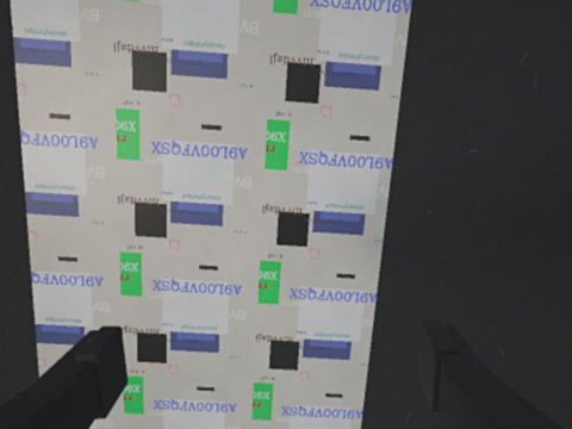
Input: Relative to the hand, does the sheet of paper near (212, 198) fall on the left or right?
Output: left
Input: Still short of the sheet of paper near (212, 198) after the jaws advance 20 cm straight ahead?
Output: No.
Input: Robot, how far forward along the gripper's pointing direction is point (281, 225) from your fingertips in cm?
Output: 14.3
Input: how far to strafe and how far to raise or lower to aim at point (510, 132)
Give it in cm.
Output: right 12.7, then up 5.3
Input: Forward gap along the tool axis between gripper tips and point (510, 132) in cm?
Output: 14.5
